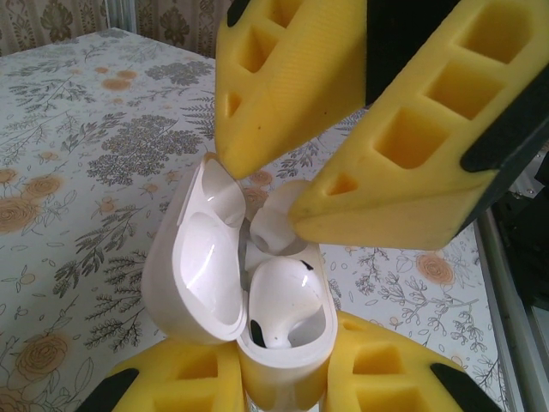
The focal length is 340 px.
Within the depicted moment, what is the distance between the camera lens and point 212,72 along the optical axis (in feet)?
1.971

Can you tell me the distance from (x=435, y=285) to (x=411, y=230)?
0.951ft

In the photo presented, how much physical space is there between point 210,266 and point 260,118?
0.039m

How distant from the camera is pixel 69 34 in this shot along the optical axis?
612mm

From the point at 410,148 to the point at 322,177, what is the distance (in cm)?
1.8

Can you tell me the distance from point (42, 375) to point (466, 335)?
31.8 cm

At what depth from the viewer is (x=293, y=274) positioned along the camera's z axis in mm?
66

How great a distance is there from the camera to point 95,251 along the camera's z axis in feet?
0.908

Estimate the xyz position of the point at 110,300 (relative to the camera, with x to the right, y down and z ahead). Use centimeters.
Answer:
(-12.5, 7.0, 24.7)

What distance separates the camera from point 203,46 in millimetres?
699

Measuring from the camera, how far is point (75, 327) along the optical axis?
0.228m

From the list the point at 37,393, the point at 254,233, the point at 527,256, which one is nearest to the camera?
the point at 254,233

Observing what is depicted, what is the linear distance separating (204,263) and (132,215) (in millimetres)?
276

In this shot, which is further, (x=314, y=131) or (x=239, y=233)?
(x=314, y=131)

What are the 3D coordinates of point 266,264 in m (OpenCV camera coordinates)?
(-0.002, 0.012, 0.070)

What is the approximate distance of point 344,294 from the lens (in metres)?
0.292

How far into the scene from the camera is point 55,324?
8.94 inches

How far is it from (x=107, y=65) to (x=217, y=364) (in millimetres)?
605

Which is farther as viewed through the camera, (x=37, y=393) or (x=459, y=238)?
(x=459, y=238)

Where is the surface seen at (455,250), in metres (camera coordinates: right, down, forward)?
(0.197, 0.048, 0.367)

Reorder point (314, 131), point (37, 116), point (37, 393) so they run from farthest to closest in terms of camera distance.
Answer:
point (37, 116), point (37, 393), point (314, 131)

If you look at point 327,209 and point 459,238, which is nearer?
point 327,209

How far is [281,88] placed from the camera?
84 millimetres
